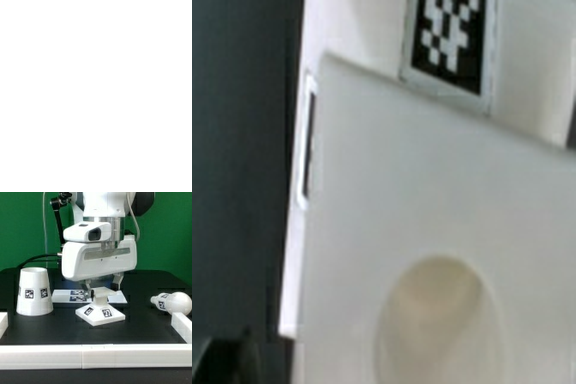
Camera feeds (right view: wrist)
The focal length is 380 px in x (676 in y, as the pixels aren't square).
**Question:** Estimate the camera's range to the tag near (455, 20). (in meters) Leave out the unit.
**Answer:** 0.107

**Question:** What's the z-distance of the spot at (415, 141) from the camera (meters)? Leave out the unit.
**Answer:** 0.066

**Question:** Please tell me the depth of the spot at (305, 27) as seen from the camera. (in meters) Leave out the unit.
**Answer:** 0.124

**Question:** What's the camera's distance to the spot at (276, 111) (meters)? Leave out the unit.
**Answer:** 0.133

